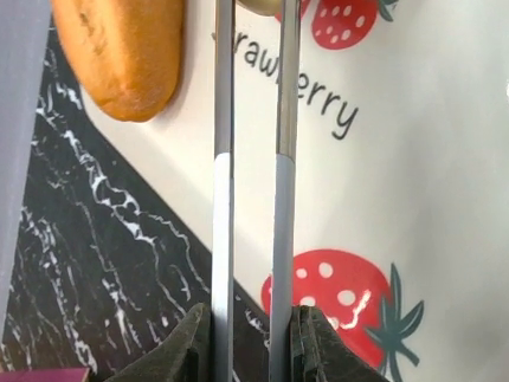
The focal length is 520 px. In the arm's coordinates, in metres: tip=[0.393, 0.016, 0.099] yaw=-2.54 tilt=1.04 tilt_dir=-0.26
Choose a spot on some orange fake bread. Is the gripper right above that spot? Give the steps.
Orange fake bread: pixel (118, 5)
Going straight down, the gripper lands at: (412, 278)
Gap right in the image: about -0.143 m
Gap up in the image: about 0.124 m
Image right, in the arm's axes = (cos(yaw), sin(yaw)) = (cos(-2.54), sin(-2.54)) = (-0.824, -0.566)
Image up, in the arm's axes = (-sin(yaw), cos(yaw)) = (0.566, -0.824)
Move = gap right * image right + gap up * image up = -0.143 * (-0.824, -0.566) + 0.124 * (0.566, -0.824) = (0.188, -0.021) m
New position = tip + move = (0.393, 0.016) + (0.188, -0.021) = (0.581, -0.005) m
Length of the move = sqrt(0.188^2 + (-0.021)^2) = 0.189 m
Lined up (within 0.02 m)? 0.189 >= 0.02, so no
